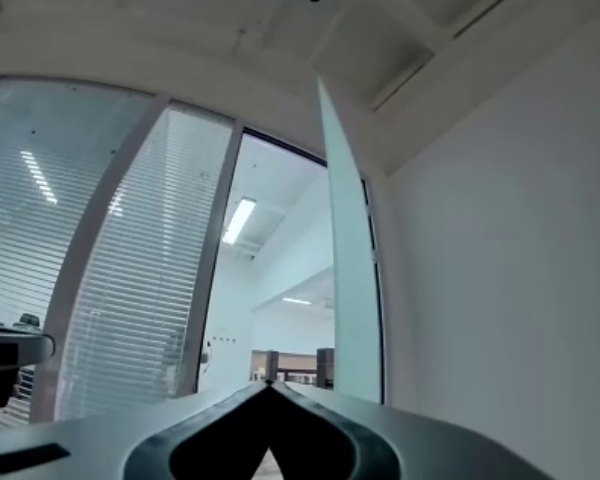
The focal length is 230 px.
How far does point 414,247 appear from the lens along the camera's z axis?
140.4cm

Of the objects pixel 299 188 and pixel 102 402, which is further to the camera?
pixel 299 188

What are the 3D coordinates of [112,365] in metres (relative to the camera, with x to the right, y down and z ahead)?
(-0.573, 0.377, 0.501)

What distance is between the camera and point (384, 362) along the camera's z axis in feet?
3.377

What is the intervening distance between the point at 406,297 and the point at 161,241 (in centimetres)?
132.2

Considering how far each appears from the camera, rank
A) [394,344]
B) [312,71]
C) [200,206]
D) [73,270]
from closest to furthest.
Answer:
[73,270] → [200,206] → [394,344] → [312,71]

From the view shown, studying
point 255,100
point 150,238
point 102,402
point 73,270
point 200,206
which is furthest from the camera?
point 255,100

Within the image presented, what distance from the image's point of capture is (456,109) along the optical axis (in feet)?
4.913

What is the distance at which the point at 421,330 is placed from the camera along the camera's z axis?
117.1 centimetres

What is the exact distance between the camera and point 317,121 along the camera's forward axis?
64.56 inches

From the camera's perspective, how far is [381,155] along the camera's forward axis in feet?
6.426

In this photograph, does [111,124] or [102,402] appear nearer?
[102,402]

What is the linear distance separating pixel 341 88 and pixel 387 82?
0.492 meters

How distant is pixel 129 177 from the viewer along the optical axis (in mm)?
777

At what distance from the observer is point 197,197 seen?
0.902 m

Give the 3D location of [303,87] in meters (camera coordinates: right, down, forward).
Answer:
(0.055, -1.334, 1.839)

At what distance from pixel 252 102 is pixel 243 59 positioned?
25.64 inches

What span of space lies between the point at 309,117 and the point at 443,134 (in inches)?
37.37

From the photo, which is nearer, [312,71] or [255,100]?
[255,100]

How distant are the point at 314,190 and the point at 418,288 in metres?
0.850

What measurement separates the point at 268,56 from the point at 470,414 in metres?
2.914

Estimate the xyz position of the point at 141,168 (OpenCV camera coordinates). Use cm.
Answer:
(-65.5, -31.8, 82.3)

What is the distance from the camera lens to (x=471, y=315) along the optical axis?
978mm
